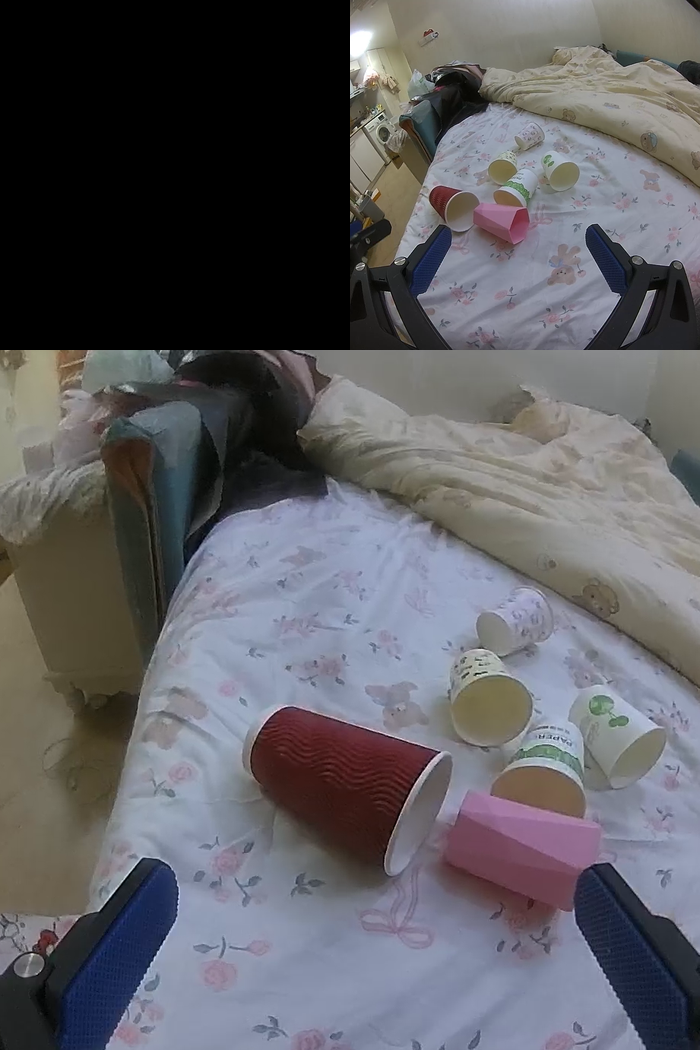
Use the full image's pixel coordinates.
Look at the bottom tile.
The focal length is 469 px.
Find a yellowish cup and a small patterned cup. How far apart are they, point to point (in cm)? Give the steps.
Yellowish cup: pixel (485, 700), depth ≈ 37.6 cm
Small patterned cup: pixel (516, 621), depth ≈ 47.4 cm
Difference in the image plane ≈ 10.9 cm
Depth difference = 47.4 − 37.6 = 9.8 cm
Total distance = √(difference in the image plane² + depth difference²) = √(10.9² + 9.8²) = 14.7 cm
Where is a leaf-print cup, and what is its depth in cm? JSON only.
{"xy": [615, 738], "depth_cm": 36.3}
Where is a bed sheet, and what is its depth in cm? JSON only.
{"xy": [341, 1010], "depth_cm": 22.7}
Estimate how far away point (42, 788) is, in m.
0.83
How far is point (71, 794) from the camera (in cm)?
83.8
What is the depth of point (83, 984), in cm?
6.3
